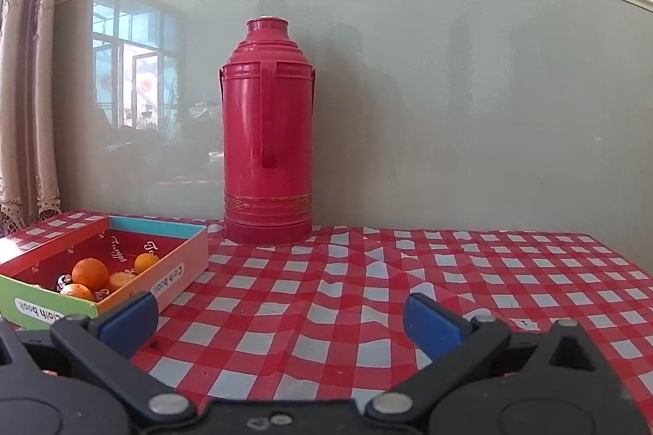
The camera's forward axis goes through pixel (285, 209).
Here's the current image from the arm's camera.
Question: Locate the tall red flask in 3D relative to the camera. Output x, y, z in centimetres, where the axes are x right, y forward, z up.
Answer: (-2.1, 50.3, 17.7)

